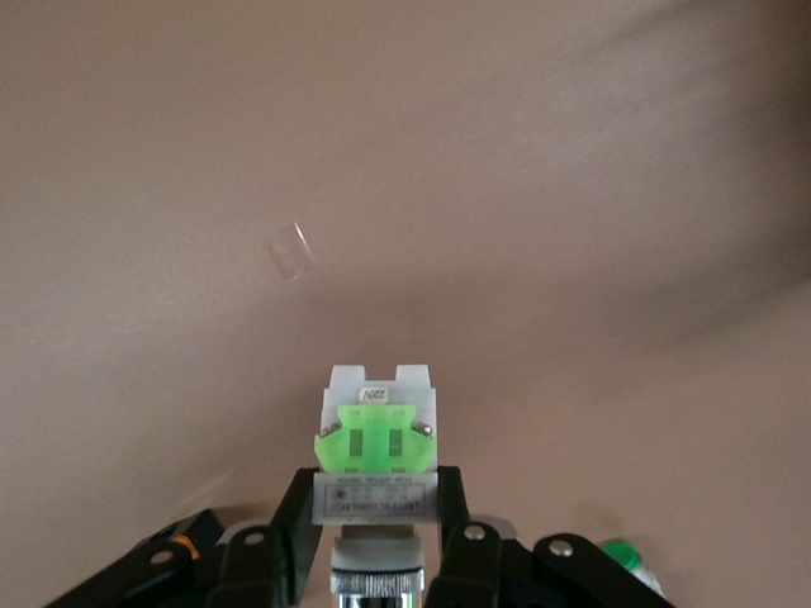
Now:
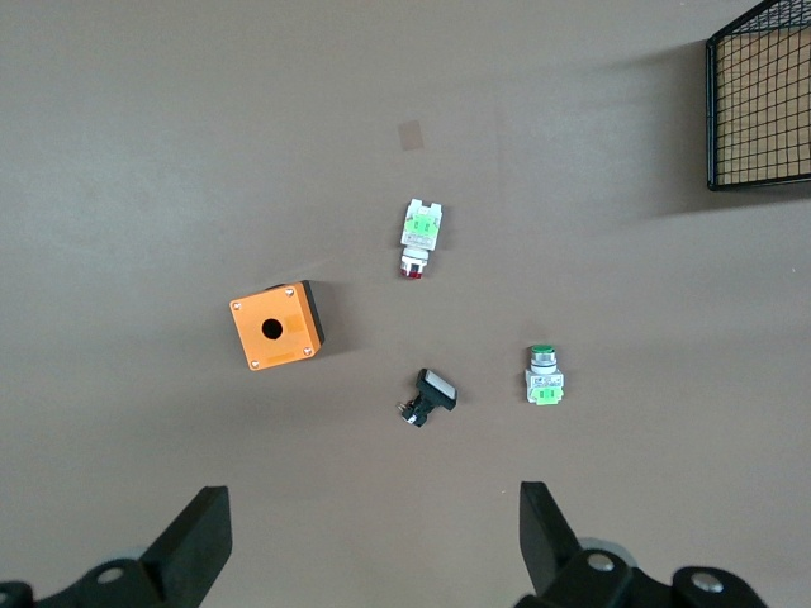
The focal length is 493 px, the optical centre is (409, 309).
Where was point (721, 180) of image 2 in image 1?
out of view
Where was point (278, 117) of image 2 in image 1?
[83, 279]
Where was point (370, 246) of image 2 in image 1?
[282, 441]
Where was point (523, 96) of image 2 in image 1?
[464, 129]
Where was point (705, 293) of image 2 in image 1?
out of view
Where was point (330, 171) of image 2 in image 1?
[184, 342]
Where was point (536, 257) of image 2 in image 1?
[565, 402]
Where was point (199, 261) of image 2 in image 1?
[51, 511]
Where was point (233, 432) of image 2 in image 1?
out of view
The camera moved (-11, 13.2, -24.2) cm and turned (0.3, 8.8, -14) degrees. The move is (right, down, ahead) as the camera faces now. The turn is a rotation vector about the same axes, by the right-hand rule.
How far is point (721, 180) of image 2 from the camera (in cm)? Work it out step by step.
Same point in image 1: out of view, so can't triangulate
Depth ≈ 53.1 cm
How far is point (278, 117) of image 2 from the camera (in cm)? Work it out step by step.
Same point in image 1: (83, 279)
Lens distortion: small
With the camera's turn undone = (83, 279) rotated by (-0.3, -8.8, 14) degrees = (-18, 180)
Parallax in x = -18 - 278 = -296 px
Pixels from centre = -18 - 409 = -427 px
Depth = (focal length · move right - pixels from centre · move ahead) / parallax = (493 · (-11) - (-427) · (-24.2)) / (-296) = (-5423 - 10333.4) / (-296) = -15756.4 / (-296) = 53.2 cm
